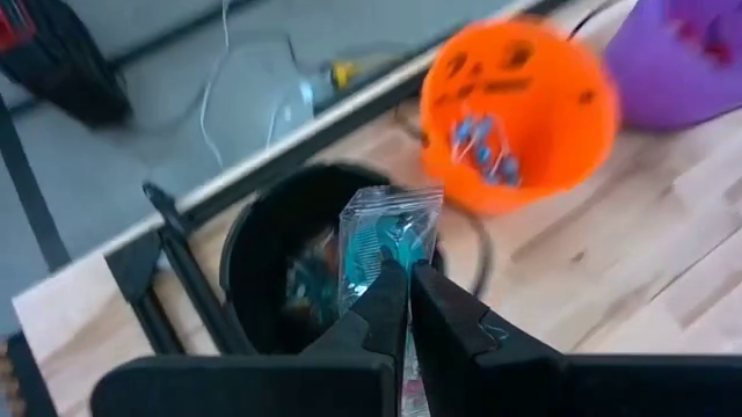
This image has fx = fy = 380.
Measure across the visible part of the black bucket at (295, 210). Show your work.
Real size ~ 15.2 cm
Edge pixels: (246, 335), (330, 164)
Size in the image = sqrt((330 - 246)**2 + (335 - 164)**2) = 191 px
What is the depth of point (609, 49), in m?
0.452
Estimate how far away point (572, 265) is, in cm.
43.0
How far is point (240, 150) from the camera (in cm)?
135.9
